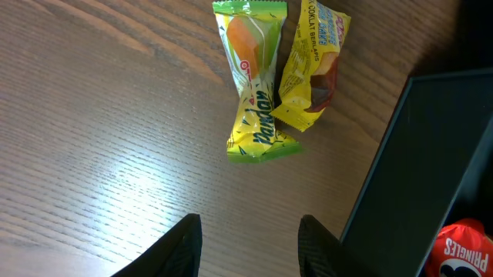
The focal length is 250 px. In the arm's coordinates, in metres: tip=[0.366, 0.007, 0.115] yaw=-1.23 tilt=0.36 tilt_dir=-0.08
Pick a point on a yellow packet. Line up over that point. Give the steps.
Yellow packet: pixel (306, 88)
Spot straight below the gripper: (224, 159)
Gap right in the image: about 0.057 m
Gap up in the image: about 0.059 m
Image right, in the arm's axes = (cos(yaw), sin(yaw)) = (cos(-1.23), sin(-1.23)) = (0.334, -0.942)
Image up, in the arm's axes = (-sin(yaw), cos(yaw)) = (0.942, 0.334)
Move = gap right * image right + gap up * image up = 0.057 * (0.334, -0.942) + 0.059 * (0.942, 0.334) = (0.075, -0.034) m
Goal = tip + move = (0.366, 0.007) + (0.075, -0.034) = (0.441, -0.027) m
Distance to move = sqrt(0.075^2 + (-0.034)^2) = 0.082 m
Lined up already (within 0.02 m)? 0.082 >= 0.02, so no
